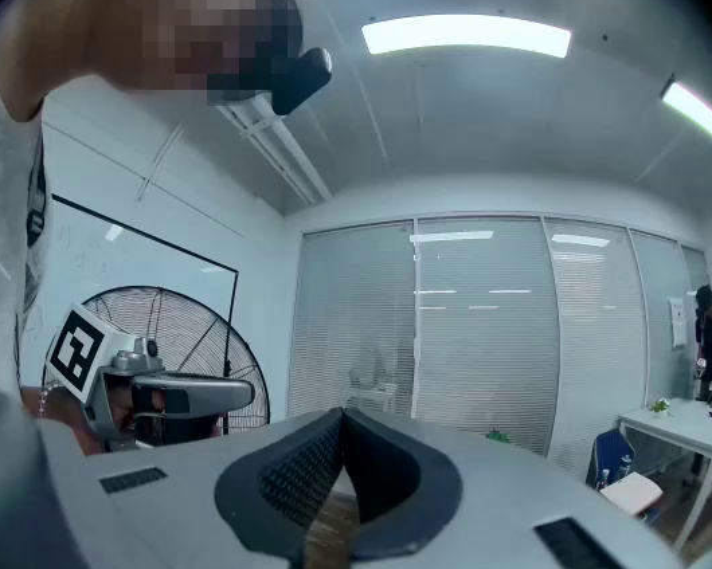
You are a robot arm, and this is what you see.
pixel (x=259, y=265) behind pixel (x=405, y=376) (depth) ... 47 centimeters.
pixel (x=419, y=247) behind pixel (x=476, y=289) (depth) ... 25 centimeters.
pixel (x=474, y=169) behind pixel (x=426, y=395) (depth) ... 46 centimeters.
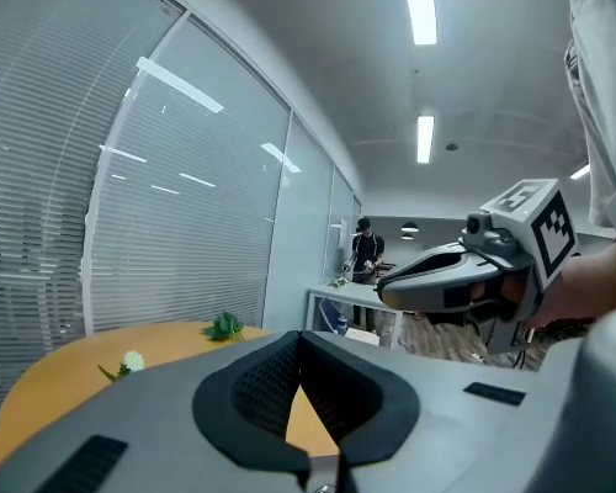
pixel (x=426, y=244) behind pixel (x=329, y=189) (depth) ... 239 centimeters.
